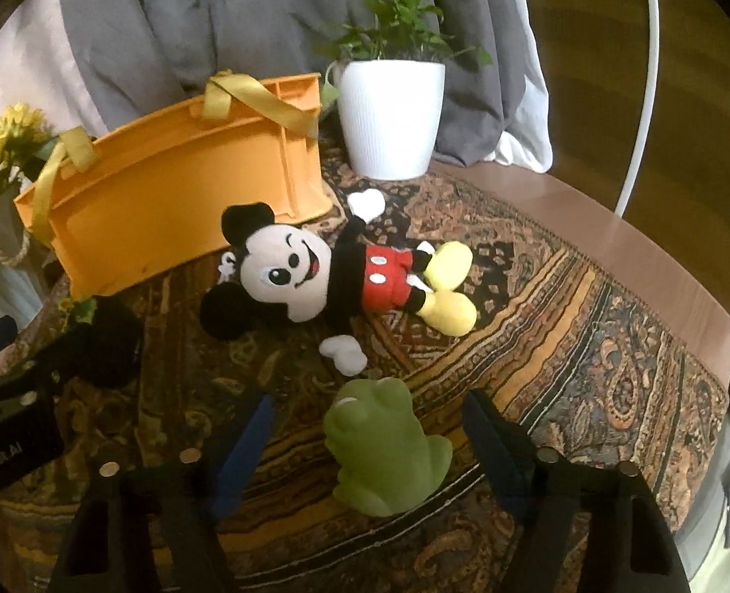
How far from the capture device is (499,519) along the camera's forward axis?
104mm

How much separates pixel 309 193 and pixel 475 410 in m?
0.243

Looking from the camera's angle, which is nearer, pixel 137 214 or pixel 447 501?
pixel 447 501

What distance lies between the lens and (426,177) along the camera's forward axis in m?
0.379

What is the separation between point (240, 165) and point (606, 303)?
1.079 feet

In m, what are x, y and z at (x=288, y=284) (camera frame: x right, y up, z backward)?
(-0.043, 0.007, -0.169)

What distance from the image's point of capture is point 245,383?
166mm

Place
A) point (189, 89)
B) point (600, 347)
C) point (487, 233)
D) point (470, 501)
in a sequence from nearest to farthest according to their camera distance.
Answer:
point (470, 501) → point (600, 347) → point (487, 233) → point (189, 89)

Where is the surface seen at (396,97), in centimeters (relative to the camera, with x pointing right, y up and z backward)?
(3.4, 22.1, -29.0)

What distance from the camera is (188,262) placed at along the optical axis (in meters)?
0.255

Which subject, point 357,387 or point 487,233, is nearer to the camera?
point 357,387

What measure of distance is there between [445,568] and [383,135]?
38.7cm

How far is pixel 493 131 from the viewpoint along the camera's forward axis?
1.264 ft

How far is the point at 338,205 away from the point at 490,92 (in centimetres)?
28.3

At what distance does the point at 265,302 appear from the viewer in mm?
172

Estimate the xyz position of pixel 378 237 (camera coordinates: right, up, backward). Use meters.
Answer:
(0.012, 0.052, -0.270)

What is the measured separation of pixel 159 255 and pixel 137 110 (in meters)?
0.286

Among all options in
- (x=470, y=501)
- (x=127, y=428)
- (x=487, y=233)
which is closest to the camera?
(x=470, y=501)

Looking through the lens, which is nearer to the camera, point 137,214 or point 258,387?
point 258,387

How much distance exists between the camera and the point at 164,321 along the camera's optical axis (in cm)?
20.5

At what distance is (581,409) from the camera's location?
14.0cm

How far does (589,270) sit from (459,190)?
183mm

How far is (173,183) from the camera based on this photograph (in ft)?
0.674
